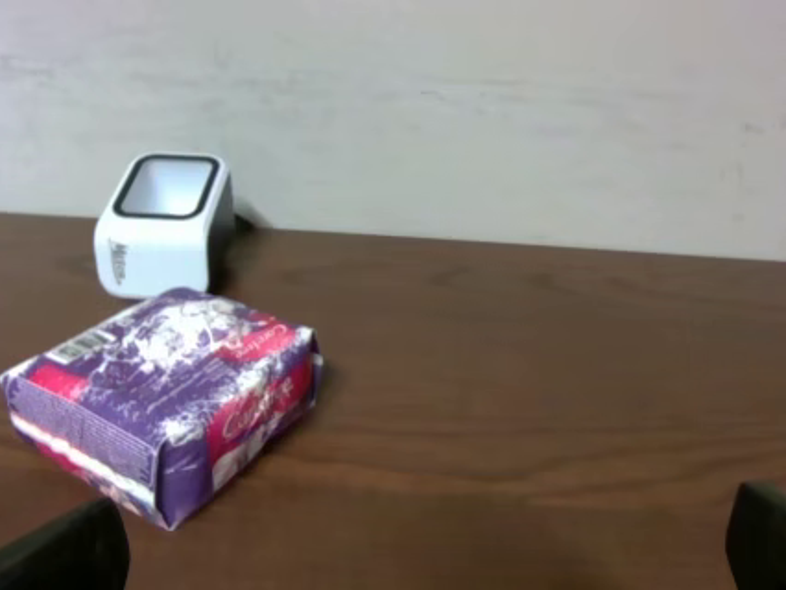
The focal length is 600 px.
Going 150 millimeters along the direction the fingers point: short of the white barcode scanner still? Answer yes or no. Yes
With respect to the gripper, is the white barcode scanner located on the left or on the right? Aligning the TCP with the white barcode scanner requires a shift to the left.
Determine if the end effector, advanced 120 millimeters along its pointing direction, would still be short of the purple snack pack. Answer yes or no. Yes
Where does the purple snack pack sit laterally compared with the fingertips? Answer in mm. The arm's lateral step to align the jaws with the purple snack pack is 125 millimeters left.
